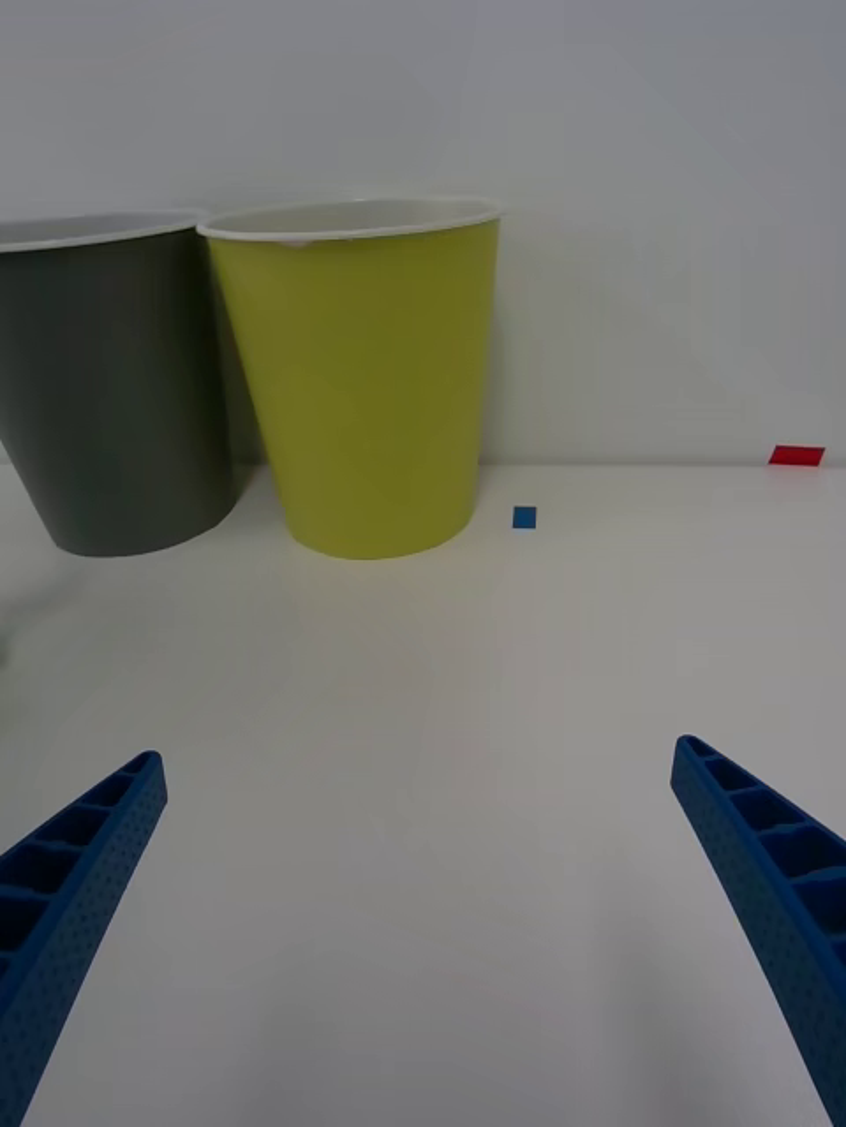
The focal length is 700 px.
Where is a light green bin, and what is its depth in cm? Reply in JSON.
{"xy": [362, 372], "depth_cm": 44.1}
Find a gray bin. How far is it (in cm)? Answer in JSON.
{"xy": [115, 379], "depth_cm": 48.7}
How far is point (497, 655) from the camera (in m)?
0.419
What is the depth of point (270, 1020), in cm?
26.1
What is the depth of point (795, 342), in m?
0.543
